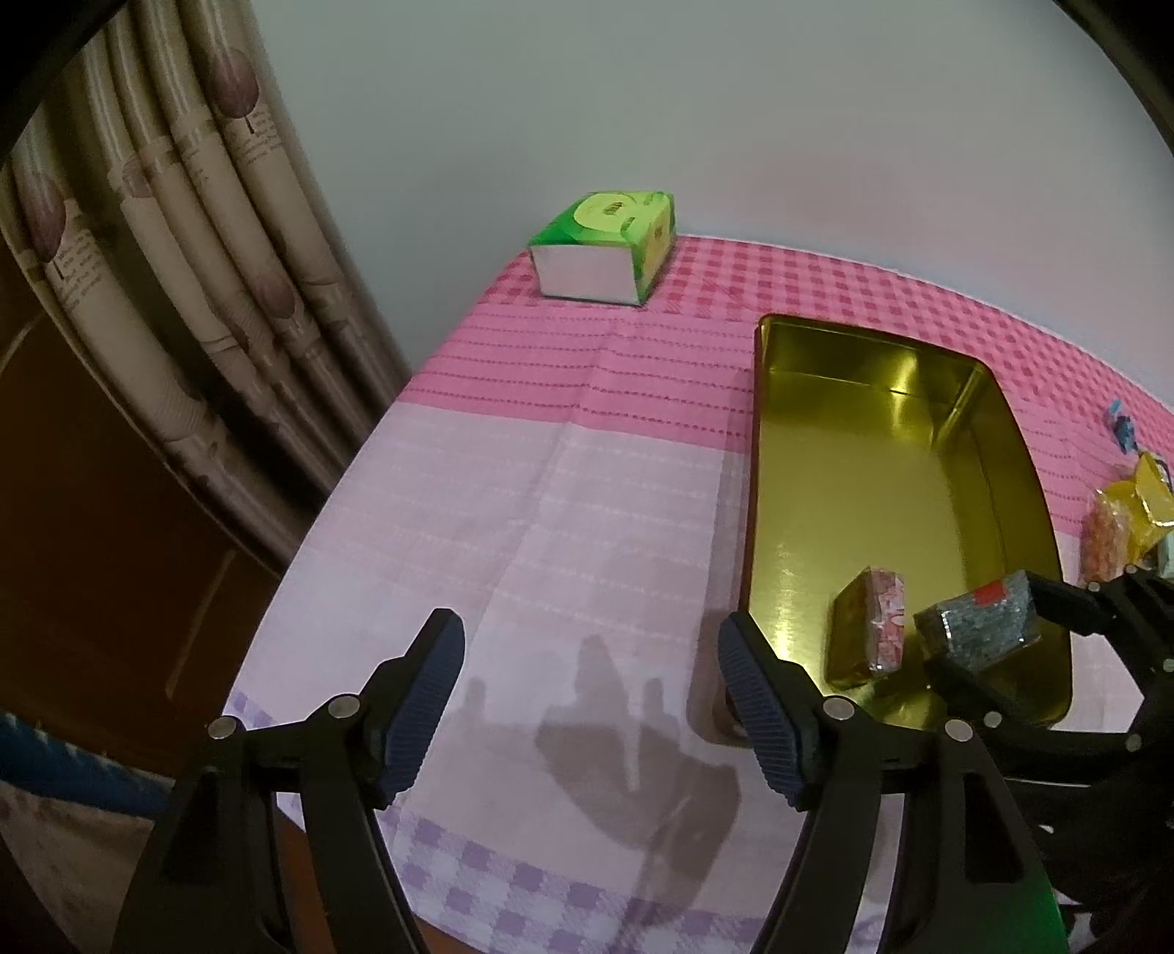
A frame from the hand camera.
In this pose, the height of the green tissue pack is 65 mm.
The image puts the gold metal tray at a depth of 231 mm.
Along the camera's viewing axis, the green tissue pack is 315 mm out.
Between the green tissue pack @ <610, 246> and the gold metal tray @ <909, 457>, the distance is 265 mm.
